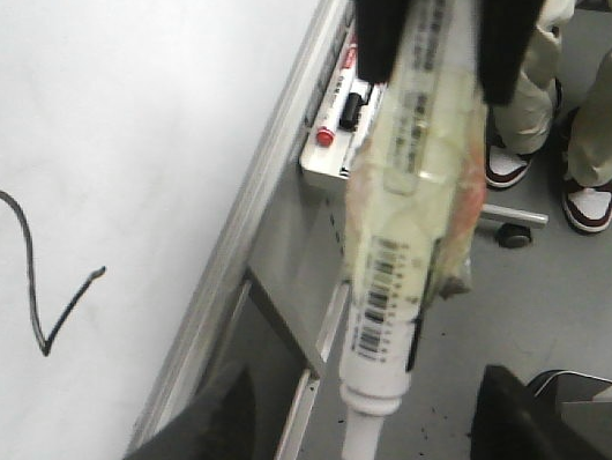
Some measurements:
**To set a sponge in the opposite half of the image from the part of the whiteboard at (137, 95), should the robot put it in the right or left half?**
Right.

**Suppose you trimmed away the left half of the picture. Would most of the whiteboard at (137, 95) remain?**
No.

